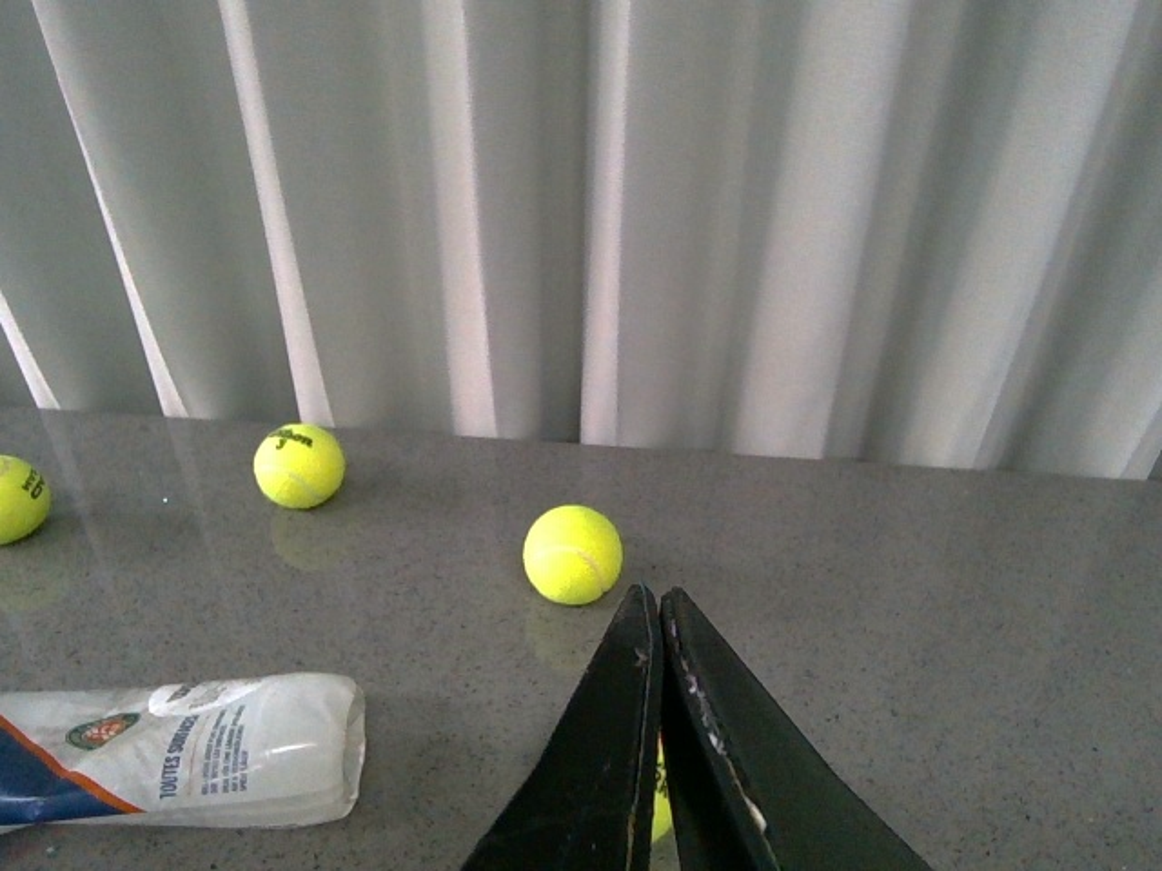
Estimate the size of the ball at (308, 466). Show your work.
True span ~ 6.7 cm
Opposite edges: (255, 466), (344, 466)
Span in pixels = 344 - 255 = 89 px
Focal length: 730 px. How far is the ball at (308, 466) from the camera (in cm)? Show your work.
Distance = focal length * true span / span in pixels = 730 * 6.7 / 89 = 55.0 cm
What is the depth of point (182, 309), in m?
0.669
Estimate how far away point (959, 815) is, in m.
0.374
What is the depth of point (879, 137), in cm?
54.4
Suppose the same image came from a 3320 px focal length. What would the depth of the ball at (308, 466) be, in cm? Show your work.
Distance = focal length * true span / span in pixels = 3320 * 6.7 / 89 = 249.9 cm
